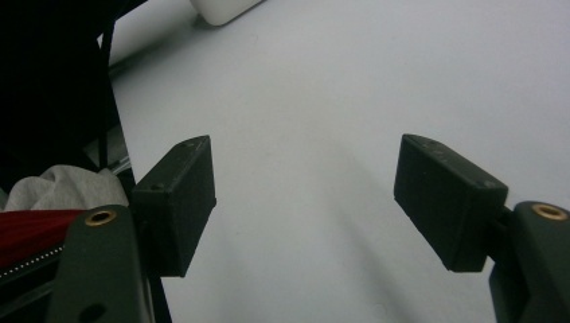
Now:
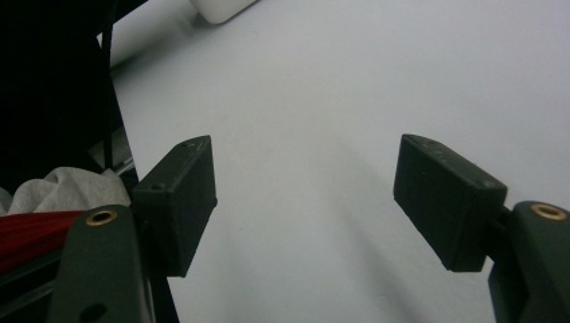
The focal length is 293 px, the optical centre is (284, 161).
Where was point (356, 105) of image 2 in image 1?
[356, 110]
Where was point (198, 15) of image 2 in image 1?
[198, 16]
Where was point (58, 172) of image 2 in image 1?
[55, 170]
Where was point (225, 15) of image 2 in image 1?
[226, 17]
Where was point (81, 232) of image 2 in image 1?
on the gripper
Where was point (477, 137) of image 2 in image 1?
[476, 146]
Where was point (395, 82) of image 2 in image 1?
[395, 88]
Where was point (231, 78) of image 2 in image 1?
[232, 80]
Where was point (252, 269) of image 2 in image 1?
[248, 273]
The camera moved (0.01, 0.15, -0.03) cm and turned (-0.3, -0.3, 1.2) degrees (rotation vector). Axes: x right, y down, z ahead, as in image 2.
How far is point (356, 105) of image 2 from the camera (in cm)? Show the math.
Same point in image 1: (356, 110)
Lens distortion: small
With the camera's turn undone = (356, 110) rotated by (0.3, 0.3, -1.2) degrees = (357, 107)
Disparity in y = 107 − 105 = 2 px, too small to triangulate
Depth ≈ 21.2 cm
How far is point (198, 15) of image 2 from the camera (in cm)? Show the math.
Same point in image 1: (198, 16)
Lens distortion: small
With the camera's turn undone = (198, 16) rotated by (0.3, 0.3, -1.2) degrees = (196, 16)
Disparity in x = 196 − 198 = -2 px, too small to triangulate
Depth ≈ 38.9 cm
